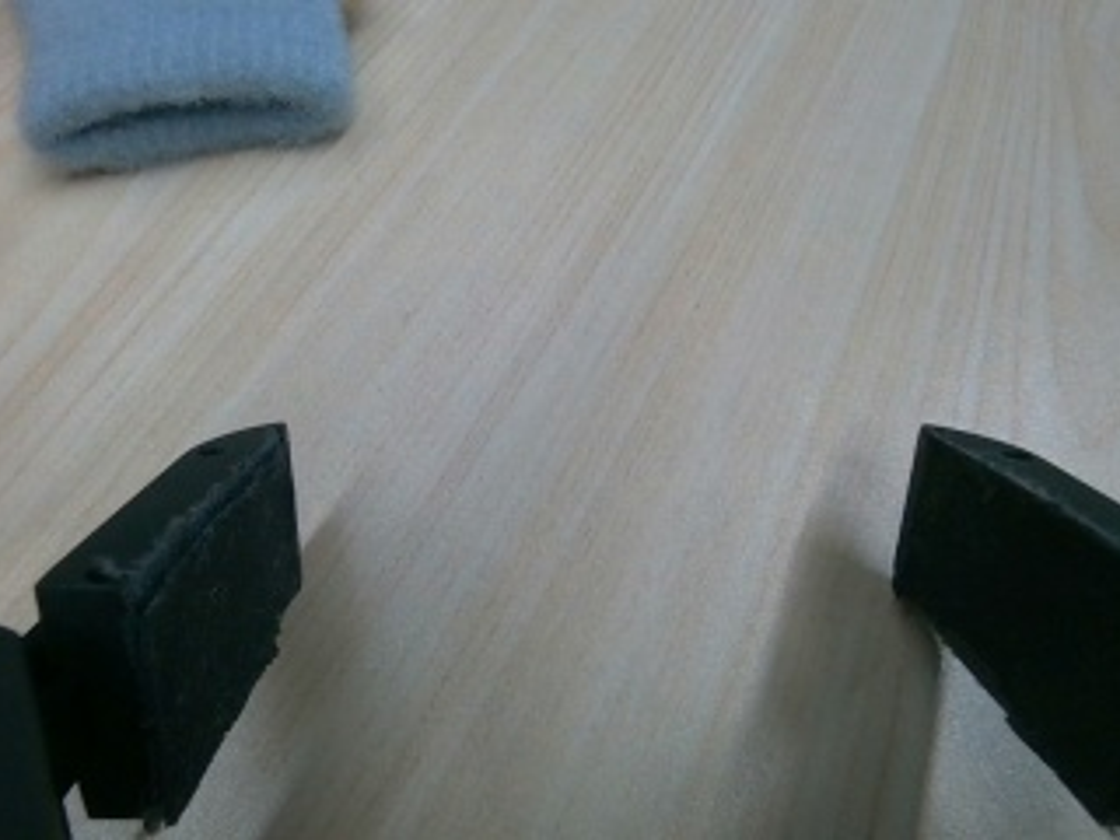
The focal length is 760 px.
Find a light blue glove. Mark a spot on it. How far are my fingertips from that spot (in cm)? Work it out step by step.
Where the fingertips would meet: at (597, 470), depth ≈ 11.4 cm
Light blue glove: at (169, 78), depth ≈ 12.5 cm
Ahead = object depth - fingertip depth = 12.5 - 11.4 = 1.1 cm
Right of the fingertips ≈ -7.0 cm
Down from the fingertips ≈ -6.4 cm
Straight-line distance = √(ahead² + right² + down²) = √(1.1² + (-7.0)² + (-6.4)²) = 9.5 cm
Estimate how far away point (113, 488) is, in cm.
11.0
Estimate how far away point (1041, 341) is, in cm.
12.2
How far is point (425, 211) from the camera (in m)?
0.13
